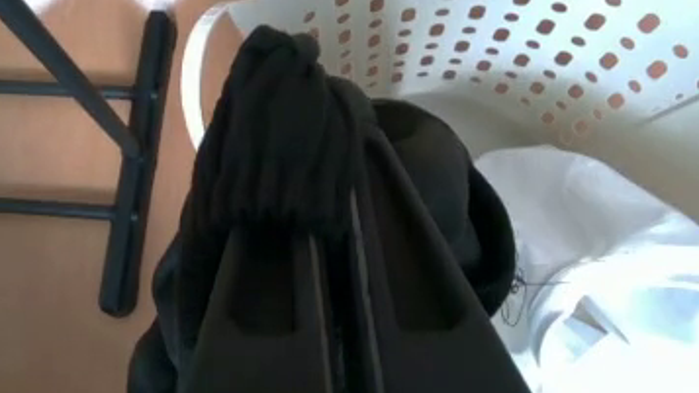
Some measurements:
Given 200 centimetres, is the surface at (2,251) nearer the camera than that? Yes
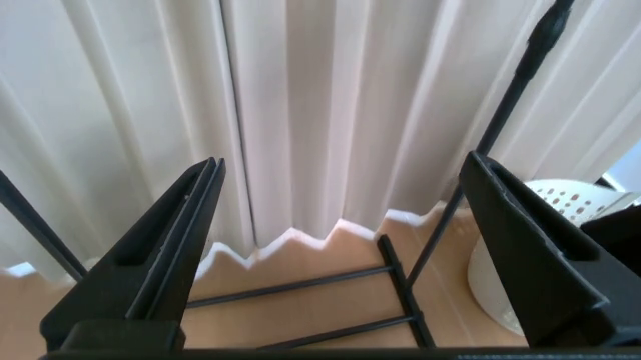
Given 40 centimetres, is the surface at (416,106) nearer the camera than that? No
